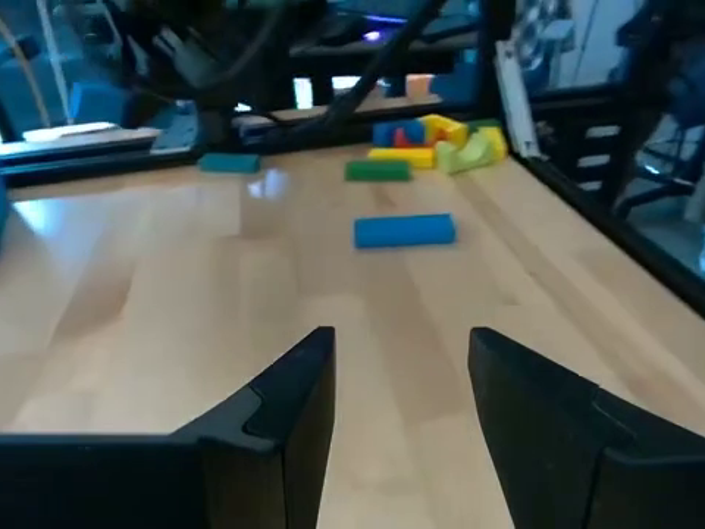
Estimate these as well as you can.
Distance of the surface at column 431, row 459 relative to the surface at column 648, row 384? About 5.8 in.
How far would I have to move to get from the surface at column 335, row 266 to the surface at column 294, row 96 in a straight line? About 23.6 in.
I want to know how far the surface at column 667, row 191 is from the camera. About 78.6 in.
